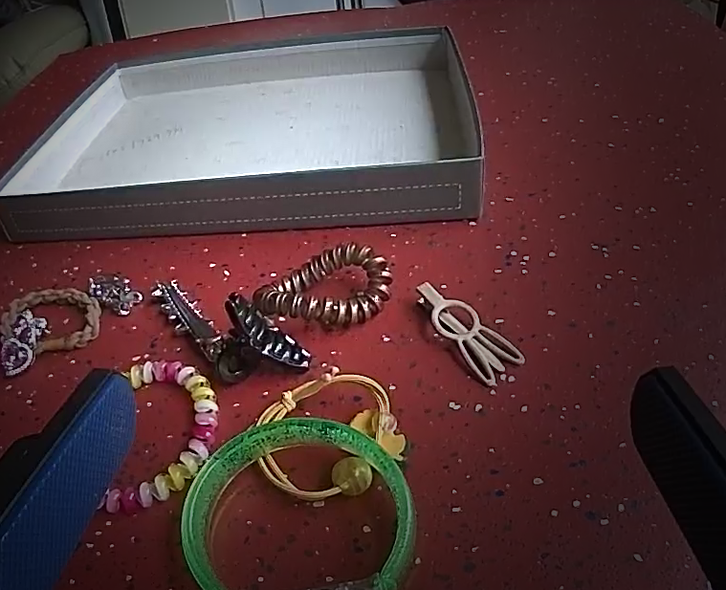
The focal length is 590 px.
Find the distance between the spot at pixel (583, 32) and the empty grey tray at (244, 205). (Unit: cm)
Just about 39.7 cm.

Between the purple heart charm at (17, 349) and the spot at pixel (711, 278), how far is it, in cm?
I get 33.3 cm.

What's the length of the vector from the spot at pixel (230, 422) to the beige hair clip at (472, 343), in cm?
10.1 cm

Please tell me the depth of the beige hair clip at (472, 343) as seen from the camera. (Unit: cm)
The depth is 23.6 cm.

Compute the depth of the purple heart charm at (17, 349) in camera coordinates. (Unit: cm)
About 24.8 cm.

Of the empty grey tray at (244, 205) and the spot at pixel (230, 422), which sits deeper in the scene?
The empty grey tray at (244, 205) is deeper.

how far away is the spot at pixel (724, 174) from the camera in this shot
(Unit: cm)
The camera is 30.6 cm from the spot at pixel (724, 174).

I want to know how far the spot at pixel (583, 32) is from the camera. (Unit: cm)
About 49.9 cm.

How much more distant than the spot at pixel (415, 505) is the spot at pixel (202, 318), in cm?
by 6.9 cm

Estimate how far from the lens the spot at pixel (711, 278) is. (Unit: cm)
Roughly 24.8 cm.

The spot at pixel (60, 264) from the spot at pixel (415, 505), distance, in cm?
It's about 24.2 cm.

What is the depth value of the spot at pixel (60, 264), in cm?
Its depth is about 31.0 cm.

